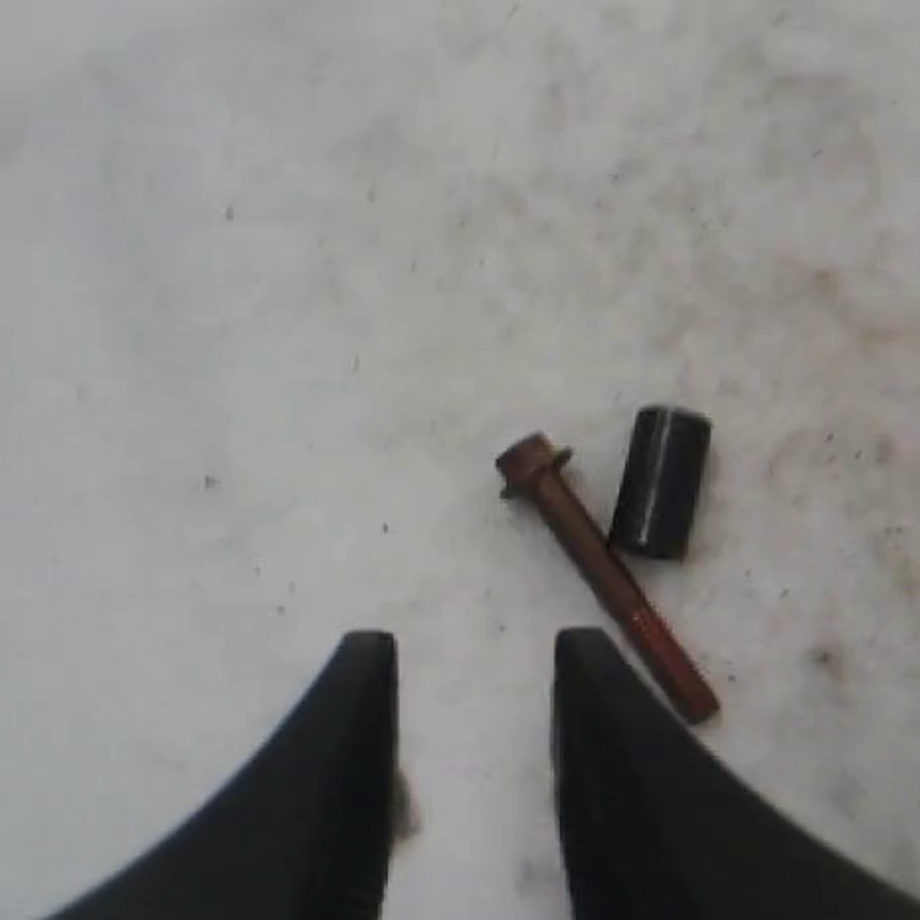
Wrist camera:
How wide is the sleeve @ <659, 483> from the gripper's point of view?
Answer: 1.7 centimetres.
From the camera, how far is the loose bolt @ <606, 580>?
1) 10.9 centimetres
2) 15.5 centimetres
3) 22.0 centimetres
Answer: 3) 22.0 centimetres
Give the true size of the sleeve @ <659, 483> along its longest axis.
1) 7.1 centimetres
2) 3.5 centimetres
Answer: 2) 3.5 centimetres
